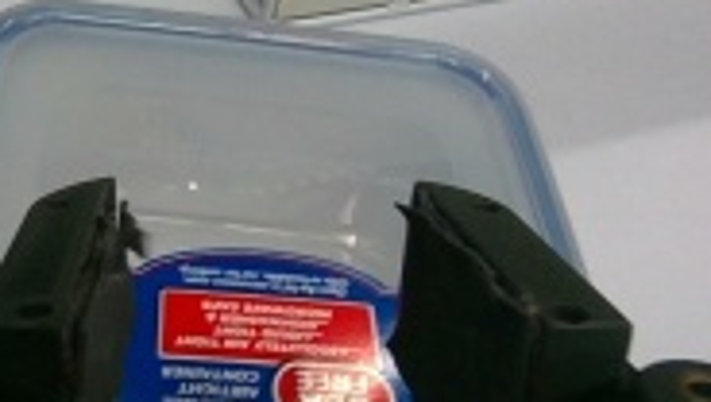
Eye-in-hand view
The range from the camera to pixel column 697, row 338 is 10 inches.
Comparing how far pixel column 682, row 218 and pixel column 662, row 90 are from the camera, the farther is pixel column 662, row 90.
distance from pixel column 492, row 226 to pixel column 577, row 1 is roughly 12 inches
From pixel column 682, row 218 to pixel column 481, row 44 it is 4 inches.
